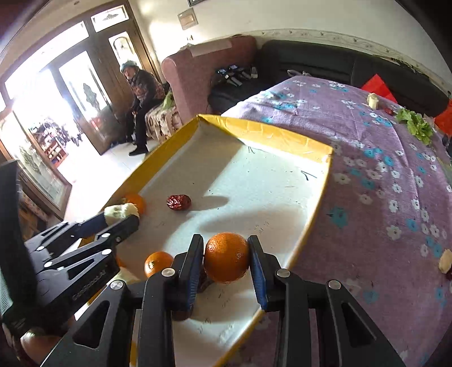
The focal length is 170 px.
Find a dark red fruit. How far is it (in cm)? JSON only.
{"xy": [176, 201], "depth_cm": 20.8}
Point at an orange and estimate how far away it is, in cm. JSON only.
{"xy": [226, 256], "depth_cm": 10.0}
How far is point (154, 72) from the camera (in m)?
2.360
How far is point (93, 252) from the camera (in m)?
0.102
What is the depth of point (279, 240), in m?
0.170
